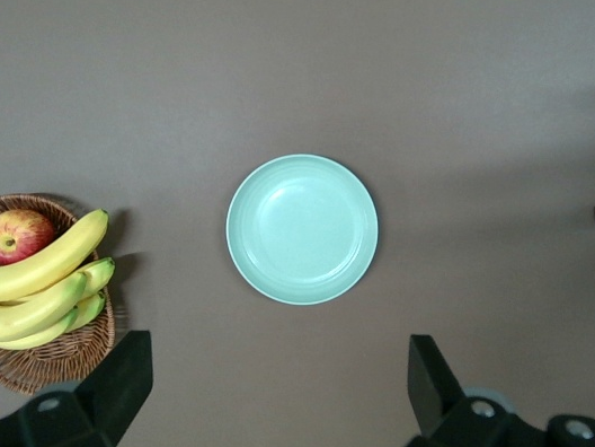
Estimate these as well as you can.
camera-to-plate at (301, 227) distance: 23.2 inches.
